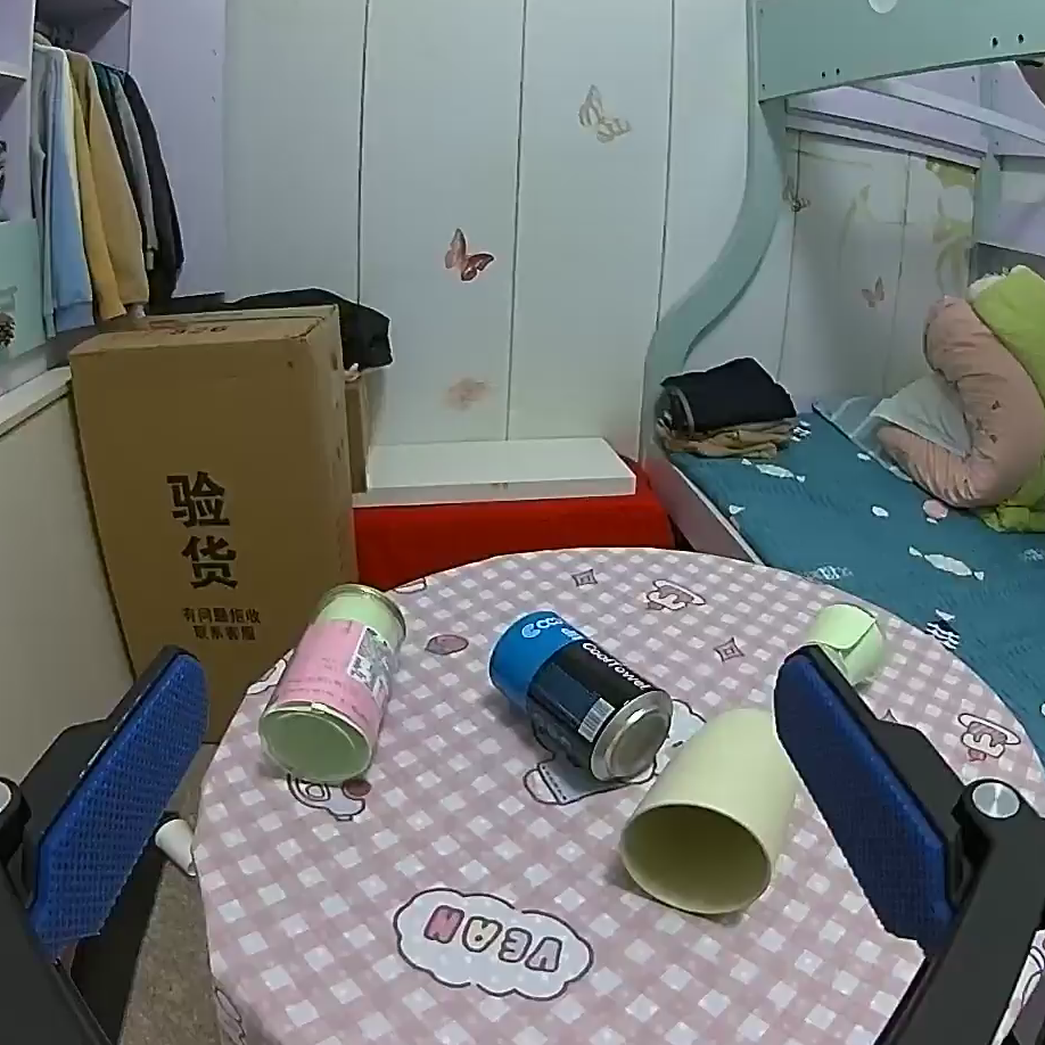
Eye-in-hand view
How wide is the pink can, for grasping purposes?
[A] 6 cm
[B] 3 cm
[A]
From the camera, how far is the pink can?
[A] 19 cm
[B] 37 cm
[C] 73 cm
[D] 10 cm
[B]
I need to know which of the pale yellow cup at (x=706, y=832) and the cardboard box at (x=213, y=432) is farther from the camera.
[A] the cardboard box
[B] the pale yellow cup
[A]
